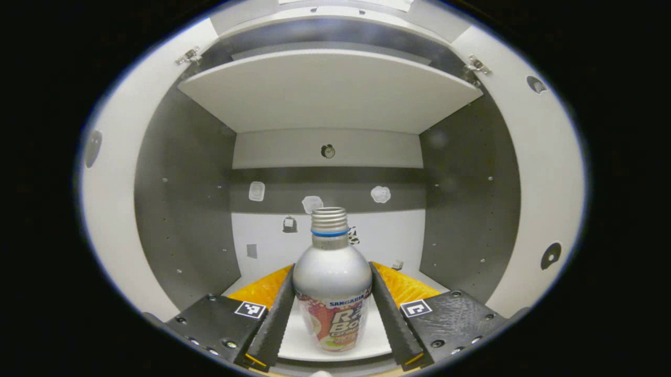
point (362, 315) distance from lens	0.104m
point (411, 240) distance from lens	0.373m
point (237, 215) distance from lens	0.334m
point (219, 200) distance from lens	0.290m
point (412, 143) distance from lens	0.389m
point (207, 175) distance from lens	0.247m
